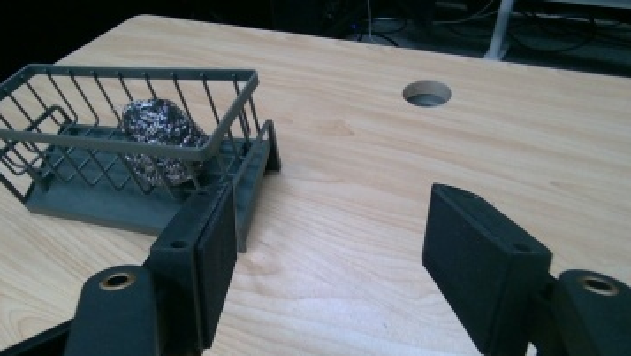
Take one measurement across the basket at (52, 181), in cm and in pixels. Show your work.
Real size ≈ 13.5 cm
Edge pixels: (100, 224), (129, 67)
Size in pixels = sqrt((129 - 100)^2 + (224 - 67)^2) = 160 px
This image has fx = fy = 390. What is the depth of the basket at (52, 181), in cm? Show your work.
Depth = focal length * real size / size in pixels = 390 * 13.5 / 160 = 32.9 cm
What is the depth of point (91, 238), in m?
0.333
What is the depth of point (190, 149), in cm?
22.8
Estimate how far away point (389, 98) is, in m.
0.408
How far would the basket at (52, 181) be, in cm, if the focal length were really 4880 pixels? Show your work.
Depth = focal length * real size / size in pixels = 4880 * 13.5 / 160 = 411.8 cm
